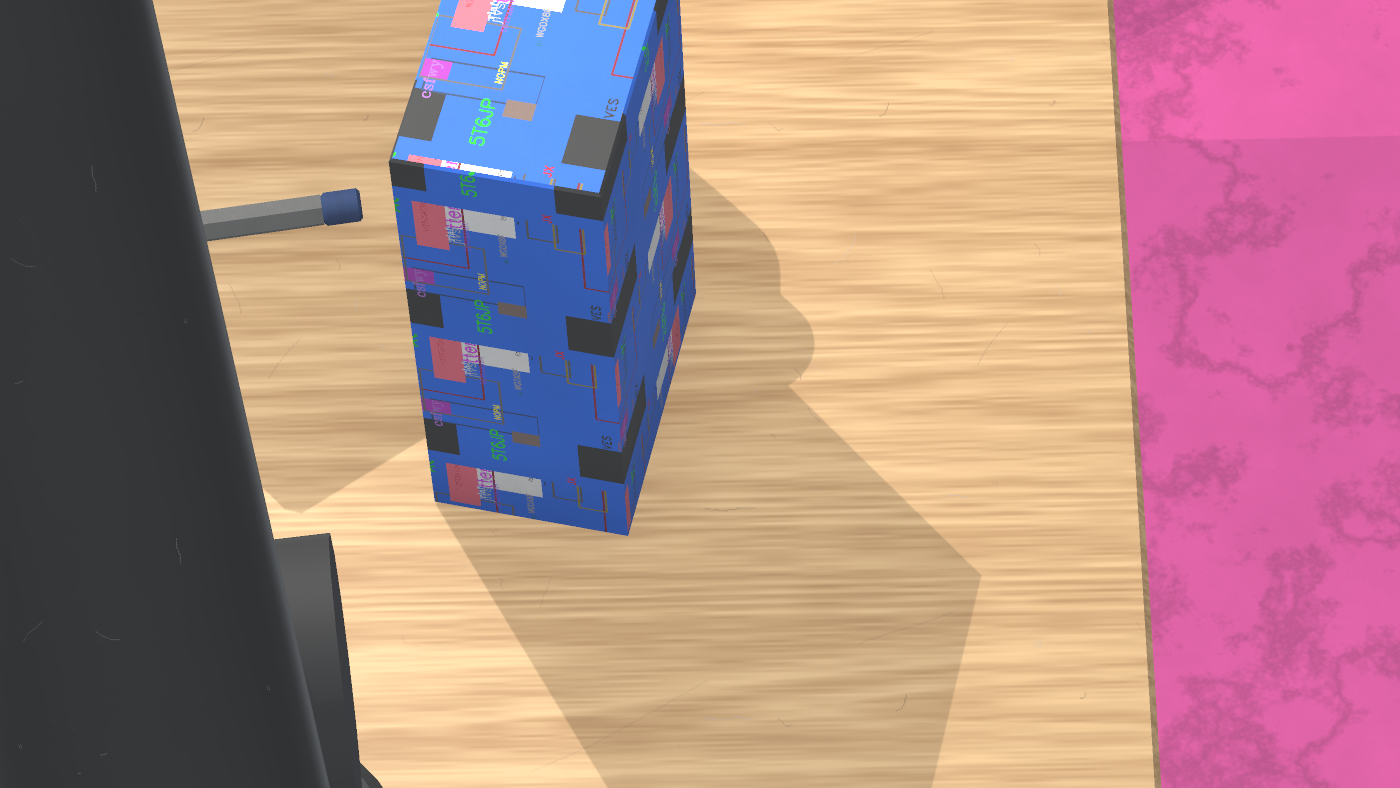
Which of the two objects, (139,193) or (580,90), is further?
(580,90)

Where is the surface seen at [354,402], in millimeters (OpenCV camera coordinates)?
(-103, 3, 1536)

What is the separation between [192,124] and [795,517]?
23.6cm

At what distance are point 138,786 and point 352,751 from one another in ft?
1.418

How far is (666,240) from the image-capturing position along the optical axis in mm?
1483

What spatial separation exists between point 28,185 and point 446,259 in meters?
0.535

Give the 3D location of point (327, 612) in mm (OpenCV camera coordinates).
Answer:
(-94, 55, 1301)

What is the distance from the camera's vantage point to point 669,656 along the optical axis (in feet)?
4.866

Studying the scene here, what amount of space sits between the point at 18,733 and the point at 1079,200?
72.8 centimetres

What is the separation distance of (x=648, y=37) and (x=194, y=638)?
21.02 inches

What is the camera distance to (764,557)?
59.09 inches

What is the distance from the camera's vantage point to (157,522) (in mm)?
883

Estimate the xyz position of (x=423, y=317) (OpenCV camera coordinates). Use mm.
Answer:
(-77, -21, 1434)

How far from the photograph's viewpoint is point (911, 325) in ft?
5.069

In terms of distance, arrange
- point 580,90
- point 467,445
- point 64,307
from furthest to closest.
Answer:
point 467,445 > point 580,90 > point 64,307

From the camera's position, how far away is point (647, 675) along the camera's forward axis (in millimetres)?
1480

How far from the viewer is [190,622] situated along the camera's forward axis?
88.5 cm

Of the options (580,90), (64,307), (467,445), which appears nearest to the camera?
(64,307)

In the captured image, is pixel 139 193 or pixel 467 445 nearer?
pixel 139 193

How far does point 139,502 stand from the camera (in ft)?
2.890

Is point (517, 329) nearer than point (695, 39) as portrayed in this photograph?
Yes

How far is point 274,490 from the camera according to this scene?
1519 mm

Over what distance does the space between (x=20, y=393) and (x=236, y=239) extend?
0.695 m
